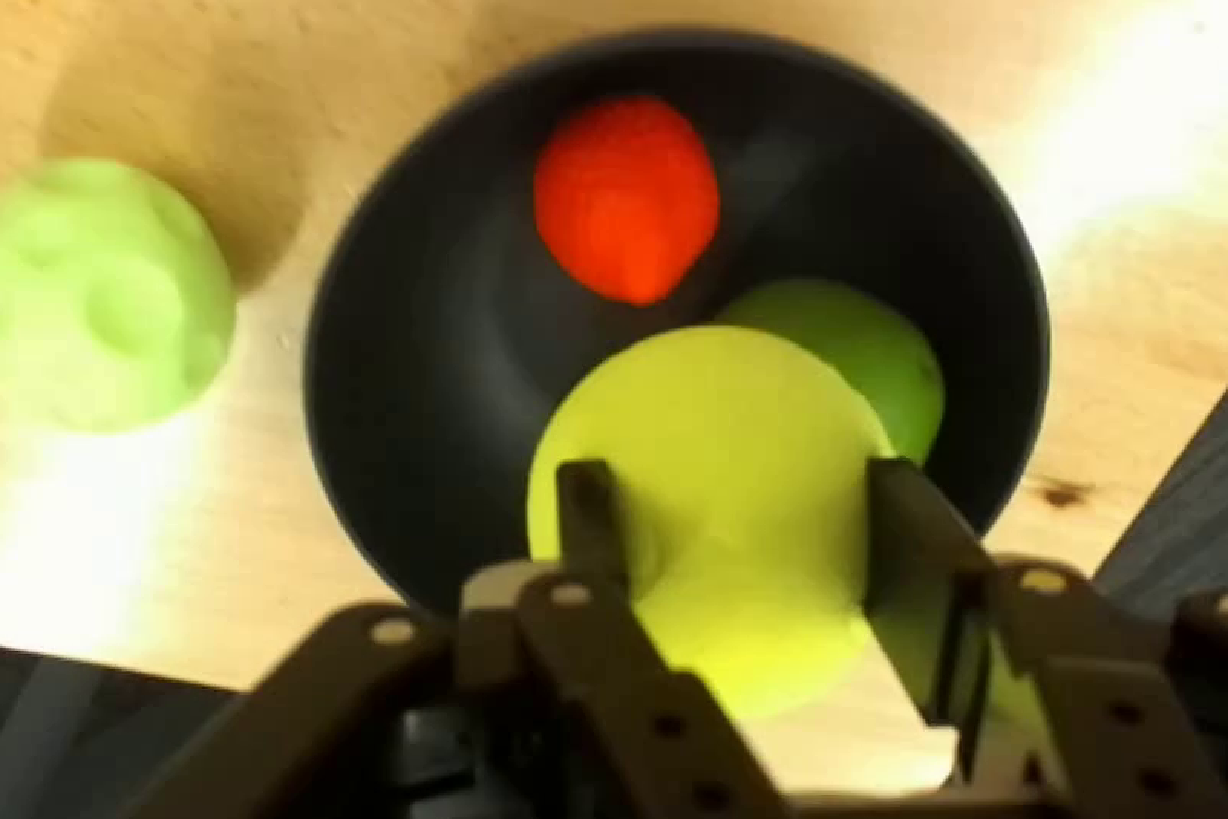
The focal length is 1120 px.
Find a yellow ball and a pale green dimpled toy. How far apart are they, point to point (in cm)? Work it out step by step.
Yellow ball: pixel (735, 435), depth ~ 16.8 cm
Pale green dimpled toy: pixel (95, 290), depth ~ 25.3 cm
Gap in the image plane ~ 13.8 cm
Depth gap = 25.3 - 16.8 = 8.5 cm
Distance = sqrt(gap in the image plane**2 + depth gap**2) = sqrt(13.8**2 + 8.5**2) = 16.2 cm
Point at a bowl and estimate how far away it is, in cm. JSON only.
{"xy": [463, 332], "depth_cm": 30.7}
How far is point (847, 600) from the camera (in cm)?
16.7
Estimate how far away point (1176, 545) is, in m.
1.41
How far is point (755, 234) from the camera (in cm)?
28.9
